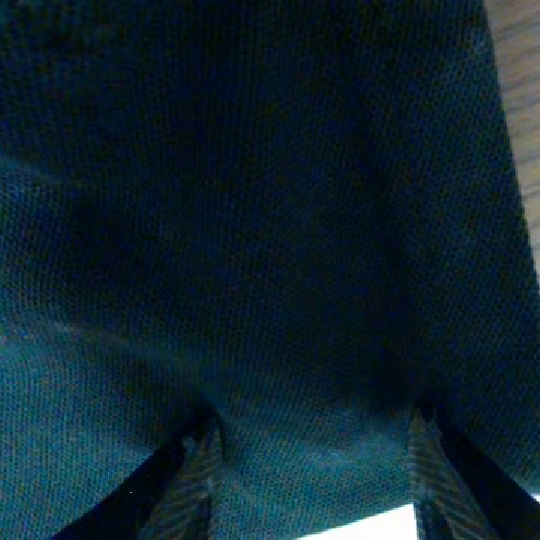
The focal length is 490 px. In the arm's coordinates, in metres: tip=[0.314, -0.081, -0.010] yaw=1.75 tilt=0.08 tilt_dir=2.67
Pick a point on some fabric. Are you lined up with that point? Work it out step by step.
Fabric: pixel (180, 224)
Going straight down, the gripper lands at: (309, 446)
Offset right in the picture ≈ -0.020 m
Offset up in the picture ≈ 0.044 m
Picture right, in the arm's axes = (cos(yaw), sin(yaw)) = (cos(1.75), sin(1.75)) = (-0.178, 0.984)
Picture up, in the arm's axes = (-sin(yaw), cos(yaw)) = (-0.984, -0.178)
Move = offset right * picture right + offset up * picture up = -0.020 * (-0.178, 0.984) + 0.044 * (-0.984, -0.178) = (-0.040, -0.028) m
Target = tip + move = (0.314, -0.081) + (-0.040, -0.028) = (0.274, -0.109) m
Length of the move = sqrt((-0.040)^2 + (-0.028)^2) = 0.049 m
Lined up (within 0.02 m)? 0.049 >= 0.02, so no
